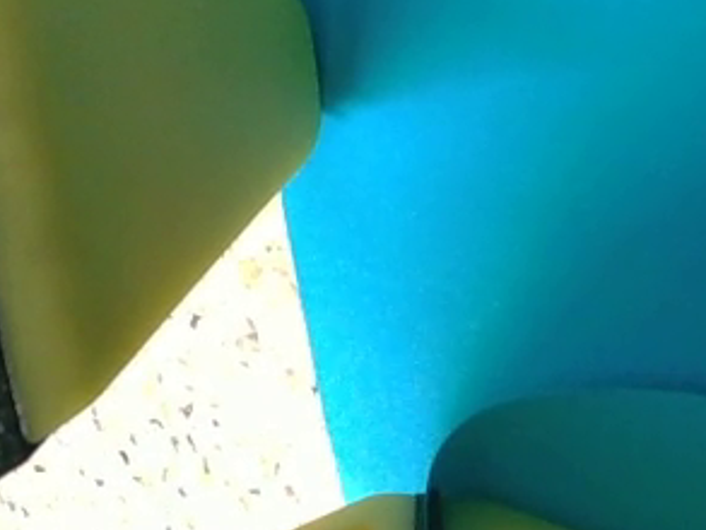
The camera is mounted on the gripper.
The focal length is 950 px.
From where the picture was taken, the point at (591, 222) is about 3 in away.
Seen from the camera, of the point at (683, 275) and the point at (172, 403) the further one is the point at (172, 403).
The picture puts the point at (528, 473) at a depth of 3 in.
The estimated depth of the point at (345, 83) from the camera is 3 in.
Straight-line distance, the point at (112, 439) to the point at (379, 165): 3 in.
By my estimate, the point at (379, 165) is 3 in from the camera.
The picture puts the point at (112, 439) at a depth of 6 in.
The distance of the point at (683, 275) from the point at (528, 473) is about 1 in.
